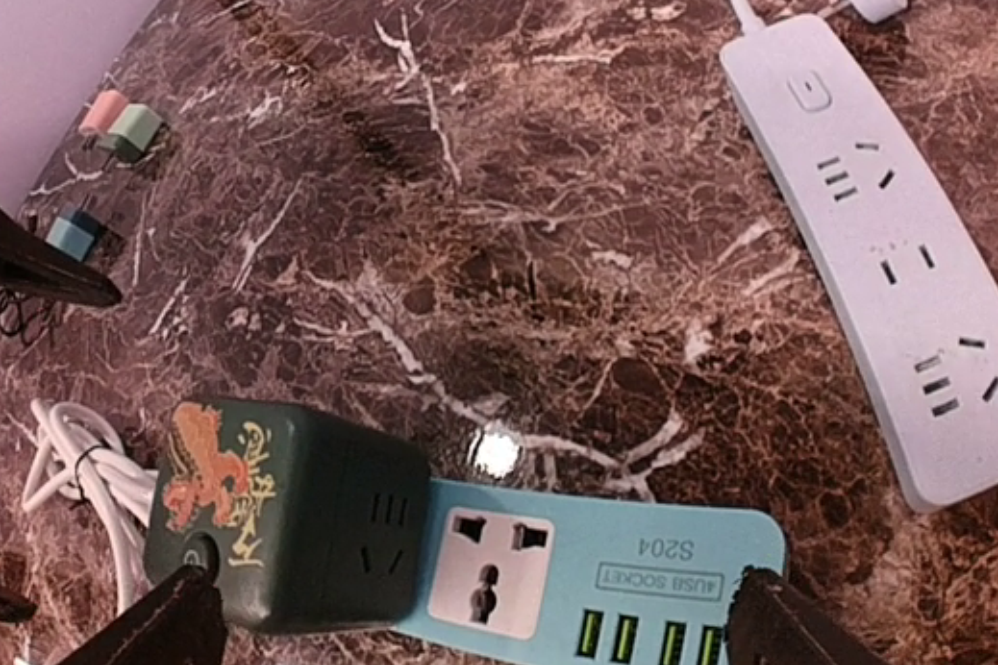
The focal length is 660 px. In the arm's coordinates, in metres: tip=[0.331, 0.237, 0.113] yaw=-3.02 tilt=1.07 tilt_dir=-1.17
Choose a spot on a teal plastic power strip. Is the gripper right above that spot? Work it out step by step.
Teal plastic power strip: at (641, 575)
Where the gripper would land: (610, 621)
Offset right in the image ~ 0.008 m
Offset up in the image ~ 0.011 m
Image right, in the arm's axes = (cos(yaw), sin(yaw)) = (cos(-3.02), sin(-3.02)) = (-0.993, -0.121)
Image up, in the arm's axes = (-sin(yaw), cos(yaw)) = (0.121, -0.993)
Move = offset right * image right + offset up * image up = 0.008 * (-0.993, -0.121) + 0.011 * (0.121, -0.993) = (-0.007, -0.012) m
New position = tip + move = (0.331, 0.237) + (-0.007, -0.012) = (0.324, 0.225) m
Length of the move = sqrt((-0.007)**2 + (-0.012)**2) = 0.014 m
Lined up (within 0.02 m)? 0.014 < 0.02, so yes
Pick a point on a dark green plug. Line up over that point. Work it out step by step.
Dark green plug: at (295, 502)
Where the gripper would land: (610, 621)
Offset right in the image ~ -0.054 m
Offset up in the image ~ 0.026 m
Image right, in the arm's axes = (cos(yaw), sin(yaw)) = (cos(-3.02), sin(-3.02)) = (-0.993, -0.121)
Image up, in the arm's axes = (-sin(yaw), cos(yaw)) = (0.121, -0.993)
Move = offset right * image right + offset up * image up = -0.054 * (-0.993, -0.121) + 0.026 * (0.121, -0.993) = (0.057, -0.019) m
New position = tip + move = (0.331, 0.237) + (0.057, -0.019) = (0.388, 0.218) m
Length of the move = sqrt(0.057**2 + (-0.019)**2) = 0.060 m
Lined up before the move (within 0.02 m)? 0.060 >= 0.02, so no
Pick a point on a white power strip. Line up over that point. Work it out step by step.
White power strip: at (945, 362)
Where the gripper would land: (610, 621)
Offset right in the image ~ 0.097 m
Offset up in the image ~ 0.051 m
Image right, in the arm's axes = (cos(yaw), sin(yaw)) = (cos(-3.02), sin(-3.02)) = (-0.993, -0.121)
Image up, in the arm's axes = (-sin(yaw), cos(yaw)) = (0.121, -0.993)
Move = offset right * image right + offset up * image up = 0.097 * (-0.993, -0.121) + 0.051 * (0.121, -0.993) = (-0.090, -0.062) m
New position = tip + move = (0.331, 0.237) + (-0.090, -0.062) = (0.241, 0.175) m
Length of the move = sqrt((-0.090)**2 + (-0.062)**2) = 0.109 m
Lined up before the move (within 0.02 m)? 0.109 >= 0.02, so no
